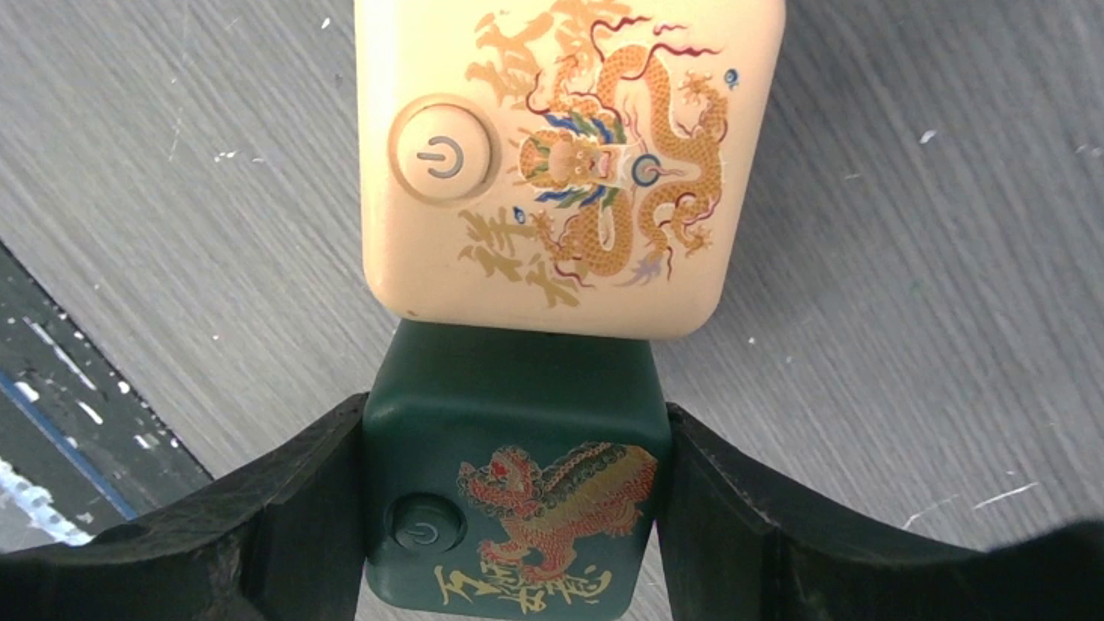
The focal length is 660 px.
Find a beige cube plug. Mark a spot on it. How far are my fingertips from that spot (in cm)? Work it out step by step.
Where the fingertips would meet: pixel (515, 415), depth ≈ 14.9 cm
Beige cube plug: pixel (565, 82), depth ≈ 8.9 cm
Forward = object depth - fingertip depth = 8.9 - 14.9 = -6.0 cm
Right of the fingertips ≈ 0.8 cm
Down from the fingertips ≈ -5.2 cm
Straight-line distance = √(forward² + right² + down²) = √((-6.0)² + 0.8² + (-5.2)²) = 8.0 cm
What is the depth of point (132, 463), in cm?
29.3
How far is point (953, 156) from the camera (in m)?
0.153
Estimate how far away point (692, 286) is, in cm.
10.2
